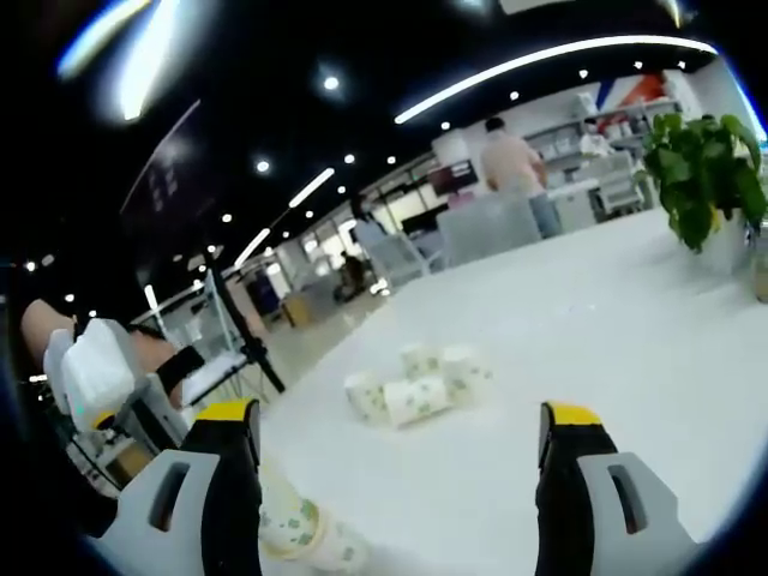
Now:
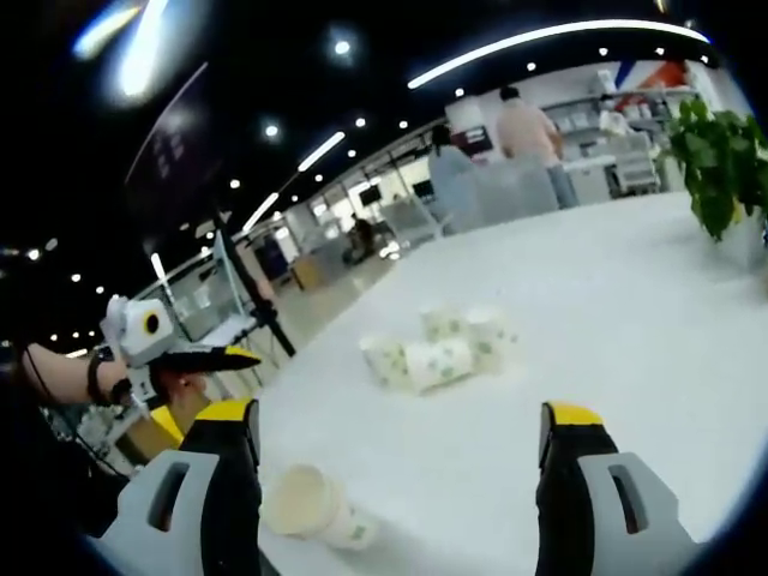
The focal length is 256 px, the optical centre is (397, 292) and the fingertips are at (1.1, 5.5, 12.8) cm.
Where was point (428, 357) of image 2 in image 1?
[406, 394]
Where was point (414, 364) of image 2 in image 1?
[392, 401]
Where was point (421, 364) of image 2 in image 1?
[399, 401]
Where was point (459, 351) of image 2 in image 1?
[435, 387]
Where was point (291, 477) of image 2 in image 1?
[280, 501]
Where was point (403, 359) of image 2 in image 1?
[382, 396]
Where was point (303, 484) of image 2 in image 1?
[291, 507]
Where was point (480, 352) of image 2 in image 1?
[455, 388]
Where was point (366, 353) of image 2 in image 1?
[349, 391]
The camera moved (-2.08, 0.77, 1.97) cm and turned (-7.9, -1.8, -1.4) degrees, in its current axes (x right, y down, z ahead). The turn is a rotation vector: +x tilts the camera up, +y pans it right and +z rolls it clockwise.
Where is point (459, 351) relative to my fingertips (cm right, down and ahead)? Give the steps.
Same point in image 1: (435, 387)
Lens distortion: small
With the camera's turn undone = (435, 387) rotated by (7.9, 1.8, 1.4) degrees = (440, 350)
Shift in x = 440 - 459 = -19 px
Pixels from centre = 440 - 397 = 43 px
Depth = (focal length * move right - pixels from centre * move ahead) / shift = (256 * (-2.08) - 43 * 1.97) / (-19) = (-532.48 - 84.71) / (-19) = -617.19 / (-19) = 32.5 cm
Right of the camera ~ 8.1 cm
Down from the camera ~ 7.7 cm
From the fingertips = (right, down, depth) - fingertips = (8.1, 7.7, 32.5) - (1.1, 5.5, 12.8) = (7.0, 2.2, 19.7) cm
Would the fingertips close on that exact spot? no
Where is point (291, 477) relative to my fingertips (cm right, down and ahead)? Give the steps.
Same point in image 1: (280, 501)
Lens distortion: too large to triangulate
Depth ~ 16.5 cm
Right of the camera ~ -9.3 cm
Down from the camera ~ 16.1 cm
From the fingertips = (right, down, depth) - fingertips = (-9.3, 16.1, 16.5) - (1.1, 5.5, 12.8) = (-10.4, 10.6, 3.7) cm
Would the fingertips close on that exact spot? no
